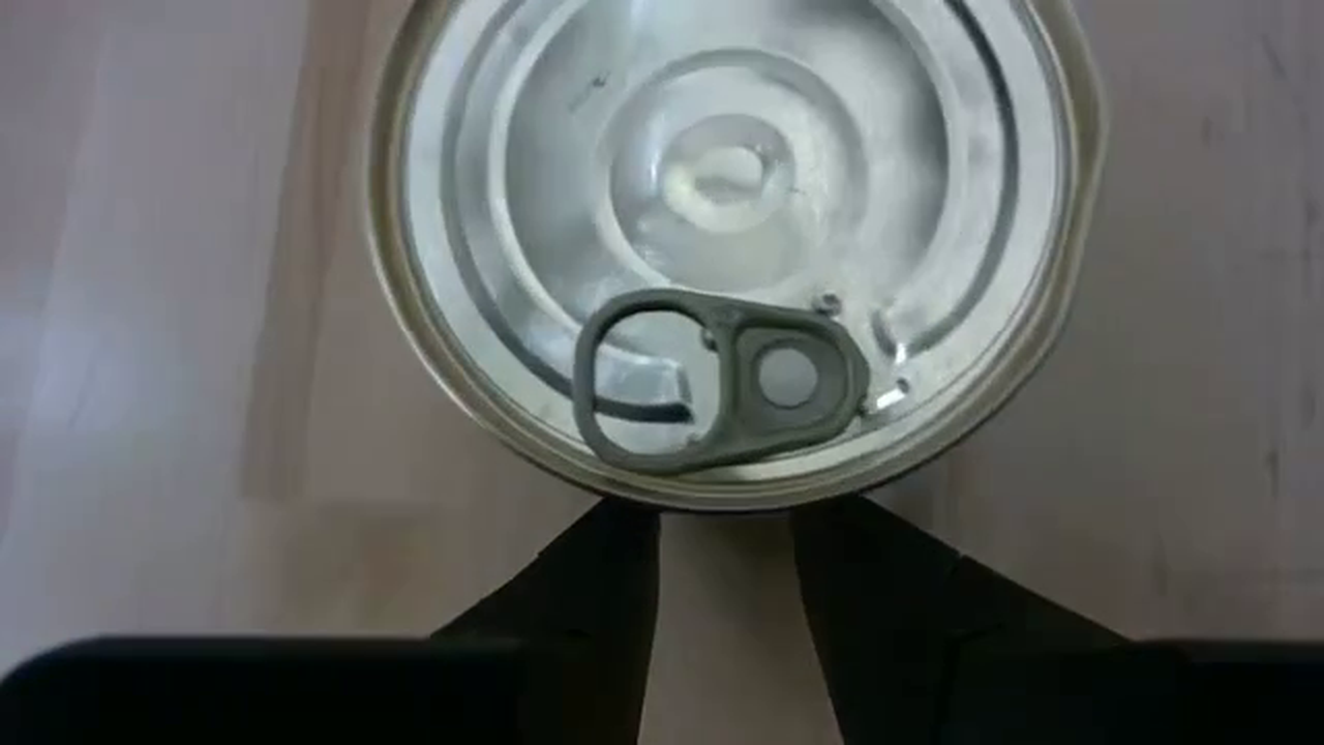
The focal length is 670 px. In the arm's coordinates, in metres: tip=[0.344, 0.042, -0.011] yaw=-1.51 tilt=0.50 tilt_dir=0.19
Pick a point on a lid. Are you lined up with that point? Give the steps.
Lid: at (789, 154)
Spot straight below the gripper: (729, 495)
Error right in the image ≈ 0.009 m
Error up in the image ≈ 0.047 m
Image right, in the arm's axes = (cos(yaw), sin(yaw)) = (cos(-1.51), sin(-1.51)) = (0.061, -0.998)
Image up, in the arm's axes = (-sin(yaw), cos(yaw)) = (0.998, 0.061)
Move = error right × image right + error up × image up = 0.009 × (0.061, -0.998) + 0.047 × (0.998, 0.061) = (0.047, -0.006) m
Target = tip + move = (0.344, 0.042) + (0.047, -0.006) = (0.391, 0.036) m
Distance to move = √(0.047² + (-0.006)²) = 0.047 m
Lined up (within 0.02 m)? 0.047 ≥ 0.02, so no
